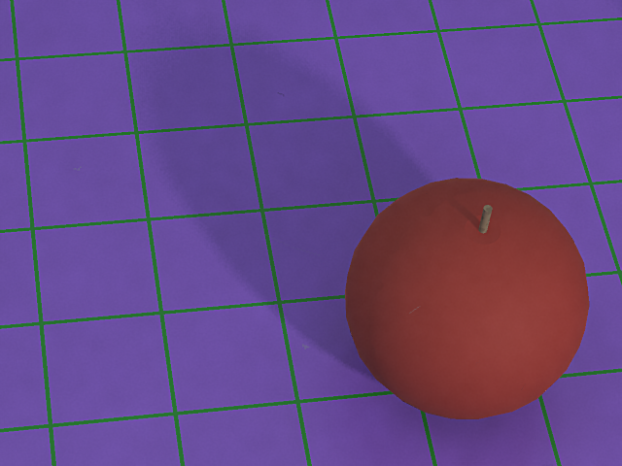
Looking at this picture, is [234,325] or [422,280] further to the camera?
[234,325]

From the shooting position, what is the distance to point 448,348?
0.539 metres

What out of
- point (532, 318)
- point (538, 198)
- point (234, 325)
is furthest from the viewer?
point (538, 198)

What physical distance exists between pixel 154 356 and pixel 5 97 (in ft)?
0.396

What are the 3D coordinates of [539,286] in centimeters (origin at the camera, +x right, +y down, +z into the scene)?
(6.6, 1.6, 54.1)

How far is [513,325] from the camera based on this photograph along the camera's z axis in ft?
1.765

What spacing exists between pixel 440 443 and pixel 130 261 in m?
0.119

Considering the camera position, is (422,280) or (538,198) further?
(538,198)

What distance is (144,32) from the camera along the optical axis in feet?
2.222

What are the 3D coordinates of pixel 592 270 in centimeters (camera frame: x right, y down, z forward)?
(9.4, 1.3, 62.6)

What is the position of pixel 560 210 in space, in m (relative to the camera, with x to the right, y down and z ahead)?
(0.085, -0.008, 0.641)

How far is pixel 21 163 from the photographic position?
2.086 feet

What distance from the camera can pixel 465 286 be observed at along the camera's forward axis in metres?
0.537

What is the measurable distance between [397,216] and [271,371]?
71 mm

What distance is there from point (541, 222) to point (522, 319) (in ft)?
0.109

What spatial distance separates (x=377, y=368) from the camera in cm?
55.8

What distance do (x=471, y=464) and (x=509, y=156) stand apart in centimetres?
12.7

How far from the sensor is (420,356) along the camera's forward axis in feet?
1.781

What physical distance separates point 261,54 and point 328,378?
0.460 feet

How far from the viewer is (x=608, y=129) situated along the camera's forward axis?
66.5cm

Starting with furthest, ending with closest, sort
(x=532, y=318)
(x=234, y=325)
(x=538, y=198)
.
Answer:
(x=538, y=198), (x=234, y=325), (x=532, y=318)

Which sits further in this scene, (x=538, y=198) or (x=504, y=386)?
(x=538, y=198)

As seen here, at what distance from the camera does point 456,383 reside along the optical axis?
54.4 cm
